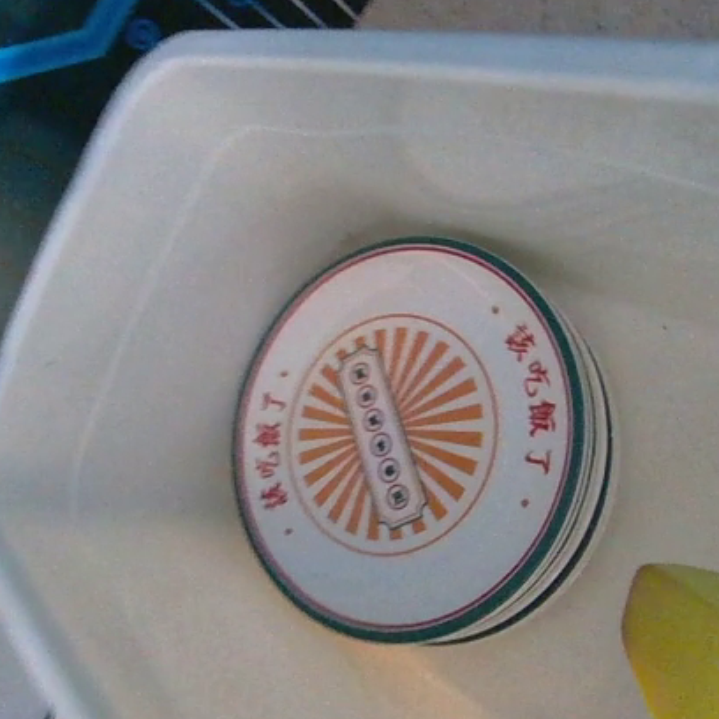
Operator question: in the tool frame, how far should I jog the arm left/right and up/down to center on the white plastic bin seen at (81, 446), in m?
The gripper should go 0.090m left and 0.114m down.
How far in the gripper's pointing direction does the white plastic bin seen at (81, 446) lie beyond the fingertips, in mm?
Looks like 202mm.
